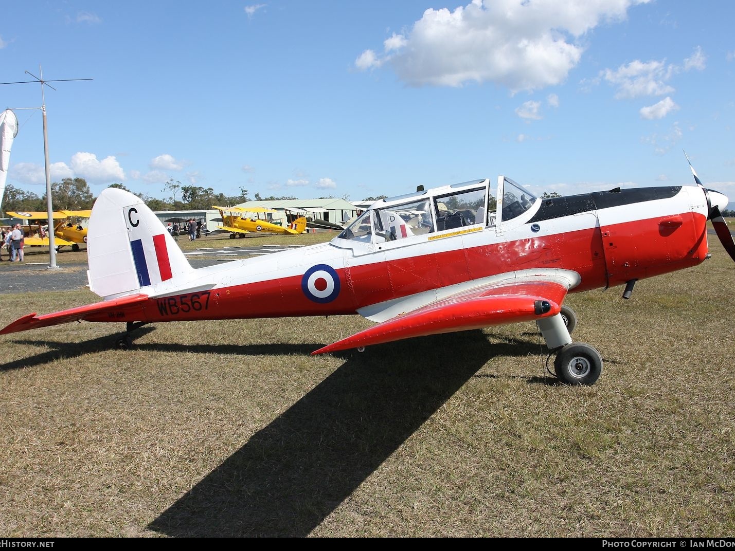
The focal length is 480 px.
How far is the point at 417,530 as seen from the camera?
2938 millimetres

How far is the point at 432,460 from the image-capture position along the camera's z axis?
146 inches

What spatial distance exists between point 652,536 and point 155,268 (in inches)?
252

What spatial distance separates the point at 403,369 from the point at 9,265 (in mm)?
20235

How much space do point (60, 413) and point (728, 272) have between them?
47.8 ft

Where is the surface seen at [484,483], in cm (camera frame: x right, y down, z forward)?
(83, 148, 339)

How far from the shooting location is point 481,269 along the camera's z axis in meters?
5.71

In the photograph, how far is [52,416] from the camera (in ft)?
15.4

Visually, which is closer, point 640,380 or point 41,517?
point 41,517

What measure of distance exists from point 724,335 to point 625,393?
2.96 meters

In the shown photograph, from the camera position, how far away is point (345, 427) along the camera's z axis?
432 cm

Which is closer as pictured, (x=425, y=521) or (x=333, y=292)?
(x=425, y=521)

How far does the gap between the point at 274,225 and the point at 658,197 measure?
119ft

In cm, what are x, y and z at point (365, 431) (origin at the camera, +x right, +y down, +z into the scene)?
(-2, 138, 423)

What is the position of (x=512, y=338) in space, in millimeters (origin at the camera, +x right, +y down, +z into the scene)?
(2108, 923, 6949)

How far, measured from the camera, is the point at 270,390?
17.2ft

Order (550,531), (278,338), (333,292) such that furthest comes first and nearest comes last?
(278,338) > (333,292) > (550,531)

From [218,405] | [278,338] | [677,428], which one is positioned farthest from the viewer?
[278,338]

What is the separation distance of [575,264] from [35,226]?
34.7 meters

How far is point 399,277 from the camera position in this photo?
5.93 meters

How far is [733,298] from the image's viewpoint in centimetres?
896

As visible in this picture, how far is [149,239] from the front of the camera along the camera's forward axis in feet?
22.4

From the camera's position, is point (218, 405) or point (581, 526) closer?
point (581, 526)
